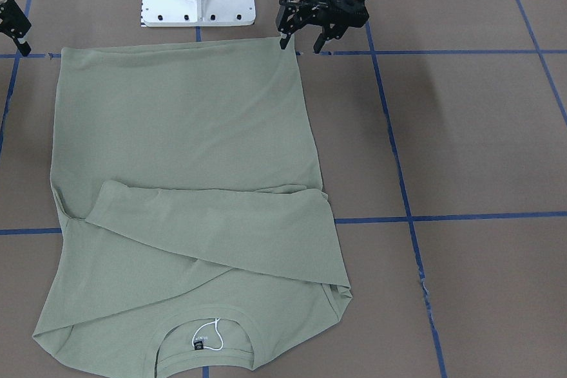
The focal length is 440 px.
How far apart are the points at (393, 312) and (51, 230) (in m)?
0.631
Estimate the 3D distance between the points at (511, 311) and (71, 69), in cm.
97.9
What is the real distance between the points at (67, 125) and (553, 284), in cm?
97.5
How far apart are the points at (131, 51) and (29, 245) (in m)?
0.464
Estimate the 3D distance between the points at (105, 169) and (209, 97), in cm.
26.2
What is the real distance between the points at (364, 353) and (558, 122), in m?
0.672
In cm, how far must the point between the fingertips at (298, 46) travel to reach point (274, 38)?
11.6
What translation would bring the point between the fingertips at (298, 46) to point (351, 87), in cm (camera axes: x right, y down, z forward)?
12.4, 7.6, 5.3
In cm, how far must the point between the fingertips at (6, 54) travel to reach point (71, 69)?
15.9
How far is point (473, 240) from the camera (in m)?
0.847
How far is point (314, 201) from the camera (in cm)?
81.8
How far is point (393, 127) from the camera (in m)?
0.940
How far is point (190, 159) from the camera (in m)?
0.887
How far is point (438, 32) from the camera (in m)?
1.062
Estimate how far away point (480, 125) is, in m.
0.960
